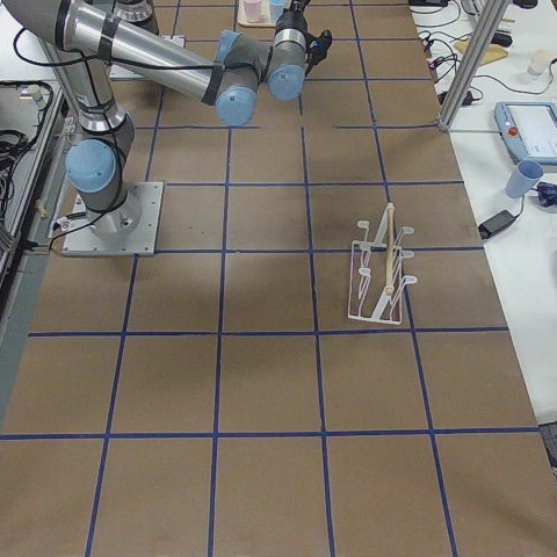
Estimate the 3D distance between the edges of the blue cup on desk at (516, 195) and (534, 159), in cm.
12.4
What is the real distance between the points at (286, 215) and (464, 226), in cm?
50.7
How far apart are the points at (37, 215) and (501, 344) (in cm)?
218.8
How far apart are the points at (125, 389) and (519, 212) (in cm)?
124.3
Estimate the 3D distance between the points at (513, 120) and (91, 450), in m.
1.650
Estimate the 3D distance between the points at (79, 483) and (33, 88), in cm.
232.7
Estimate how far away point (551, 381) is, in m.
1.070
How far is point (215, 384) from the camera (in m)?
0.999
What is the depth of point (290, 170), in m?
1.328
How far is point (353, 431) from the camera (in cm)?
94.8
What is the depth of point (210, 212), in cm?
124.8
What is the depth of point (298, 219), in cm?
122.9
